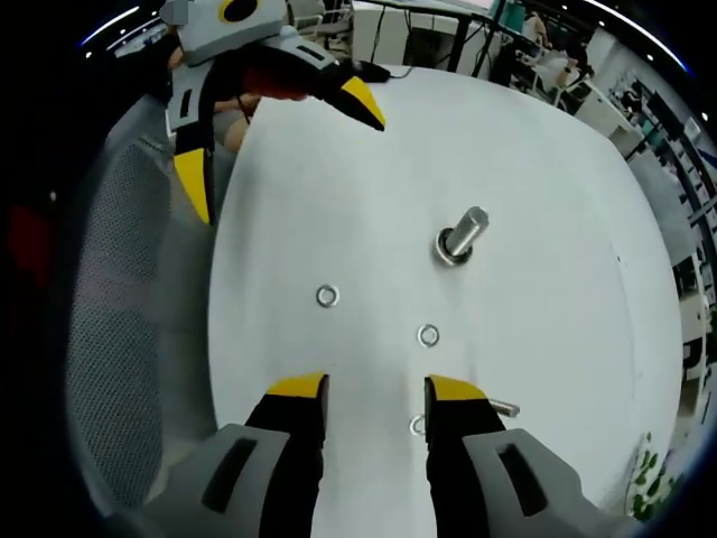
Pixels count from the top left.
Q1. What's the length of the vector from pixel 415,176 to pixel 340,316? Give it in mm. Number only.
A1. 168

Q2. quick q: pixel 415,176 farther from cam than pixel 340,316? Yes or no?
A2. yes

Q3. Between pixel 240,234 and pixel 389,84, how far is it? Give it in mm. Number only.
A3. 353

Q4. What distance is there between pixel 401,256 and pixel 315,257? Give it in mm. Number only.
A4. 76

